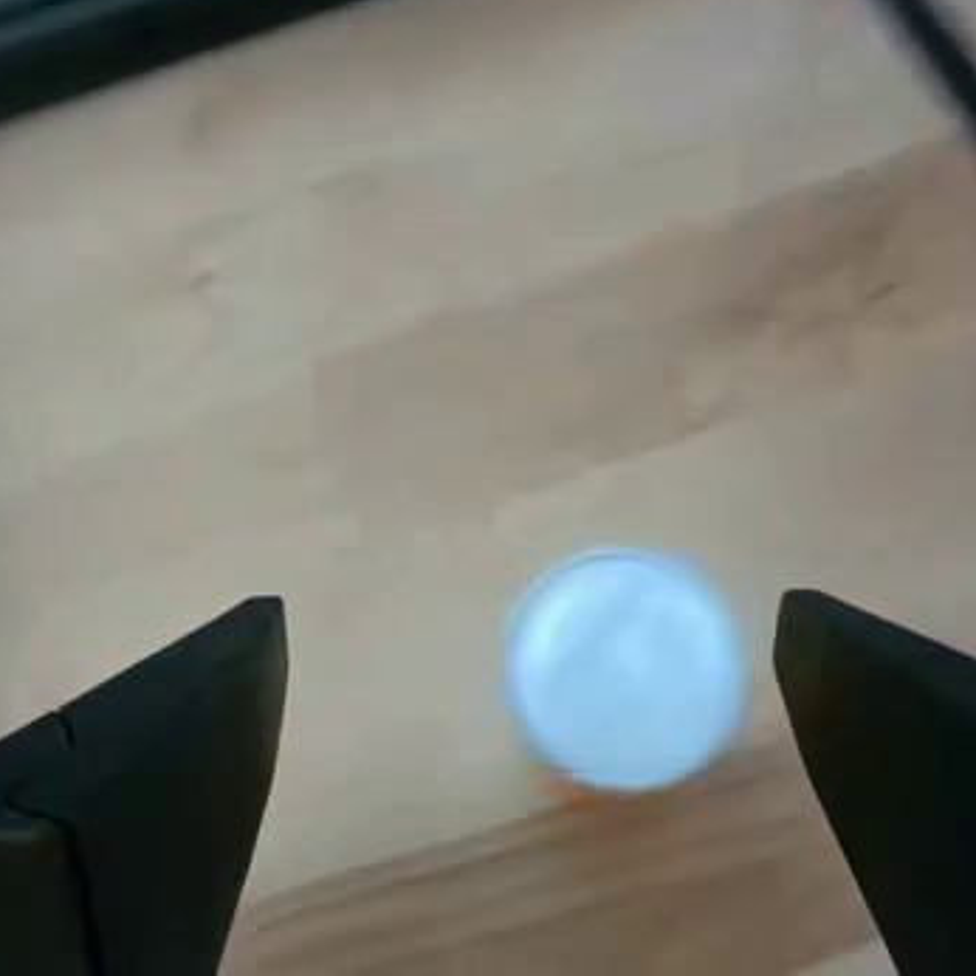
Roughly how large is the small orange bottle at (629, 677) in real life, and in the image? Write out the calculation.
True size ≈ 2.6 cm
Edges: (629, 548), (629, 794)
Size in the image = 794 - 548 = 246 px
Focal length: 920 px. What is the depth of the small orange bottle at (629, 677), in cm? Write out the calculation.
Distance from the camera = focal length * true size / size in the image = 920 * 2.6 / 246 = 9.7 cm
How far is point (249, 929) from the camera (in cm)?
14.7
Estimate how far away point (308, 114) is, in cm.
21.5
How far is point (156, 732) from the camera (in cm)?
7.1
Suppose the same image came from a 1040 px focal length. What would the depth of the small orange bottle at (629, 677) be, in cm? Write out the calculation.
Distance from the camera = focal length * true size / size in the image = 1040 * 2.6 / 246 = 11.0 cm
